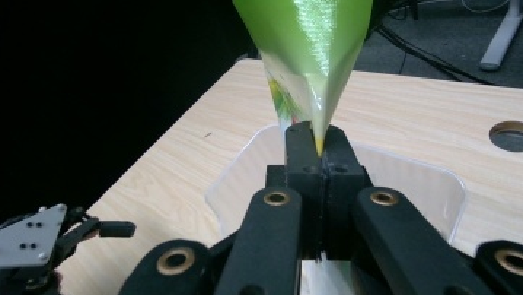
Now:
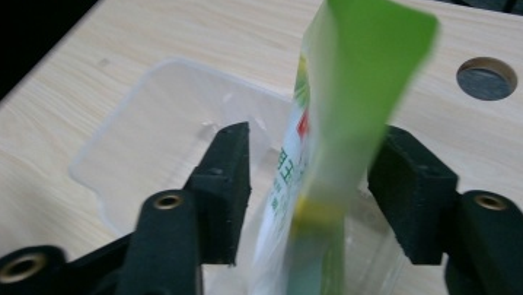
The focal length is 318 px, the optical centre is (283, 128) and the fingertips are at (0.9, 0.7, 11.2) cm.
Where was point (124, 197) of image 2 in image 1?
[234, 223]
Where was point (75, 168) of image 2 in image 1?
[209, 195]
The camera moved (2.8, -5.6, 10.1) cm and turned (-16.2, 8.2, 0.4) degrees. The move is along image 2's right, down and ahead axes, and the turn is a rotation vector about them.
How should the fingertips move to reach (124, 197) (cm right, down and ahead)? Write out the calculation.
In image 1: (234, 223)
Lens distortion: small
Corrected for the turn = (234, 223) rotated by (16.2, -8.2, -0.4) degrees = (189, 132)
Disparity in x = 189 − 124 = 65 px
Pixels from centre = 189 − 283 = -94 px
Depth = (focal length × move right − pixels from centre × move ahead) ÷ disparity = (318 × 2.8 − (-94) × 10.1) ÷ 65 = (890.4 − (-949.4)) ÷ 65 = 1839.8 ÷ 65 = 28.3 cm
Right of the camera ≈ -14.3 cm
Down from the camera ≈ 6.2 cm
From the fingertips = (right, down, depth) − fingertips = (-14.3, 6.2, 28.3) − (0.9, 0.7, 11.2) = (-15.2, 5.5, 17.1) cm
Between the fingers? no
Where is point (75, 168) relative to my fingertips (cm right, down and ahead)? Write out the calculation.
In image 1: (209, 195)
Lens distortion: small
Corrected for the turn = (209, 195) rotated by (16.2, -8.2, -0.4) degrees = (161, 106)
Disparity in x = 161 − 75 = 86 px
Pixels from centre = 161 − 283 = -122 px
Depth = (focal length × move right − pixels from centre × move ahead) ÷ disparity = (318 × 2.8 − (-122) × 10.1) ÷ 86 = (890.4 − (-1232.2)) ÷ 86 = 2122.6 ÷ 86 = 24.7 cm
Right of the camera ≈ -16.4 cm
Down from the camera ≈ 3.2 cm
From the fingertips = (right, down, depth) − fingertips = (-16.4, 3.2, 24.7) − (0.9, 0.7, 11.2) = (-17.3, 2.5, 13.5) cm
Between the fingers? no
